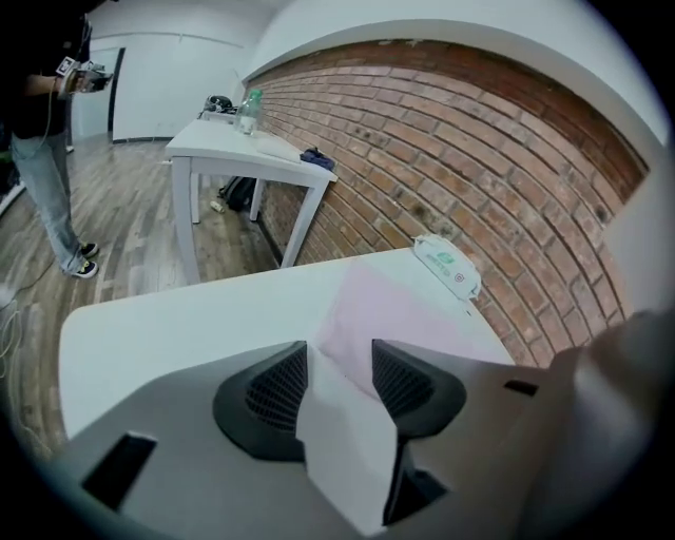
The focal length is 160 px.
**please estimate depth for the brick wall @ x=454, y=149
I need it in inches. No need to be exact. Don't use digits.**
thirteen inches

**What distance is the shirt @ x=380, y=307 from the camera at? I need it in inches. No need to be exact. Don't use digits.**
seven inches

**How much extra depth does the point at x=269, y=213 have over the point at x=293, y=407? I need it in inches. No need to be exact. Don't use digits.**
forty-three inches

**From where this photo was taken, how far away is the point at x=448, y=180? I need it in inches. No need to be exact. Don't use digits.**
fourteen inches

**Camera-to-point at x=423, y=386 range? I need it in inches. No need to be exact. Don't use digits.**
two inches

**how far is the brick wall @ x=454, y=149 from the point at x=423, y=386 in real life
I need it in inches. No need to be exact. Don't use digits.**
twenty-one inches

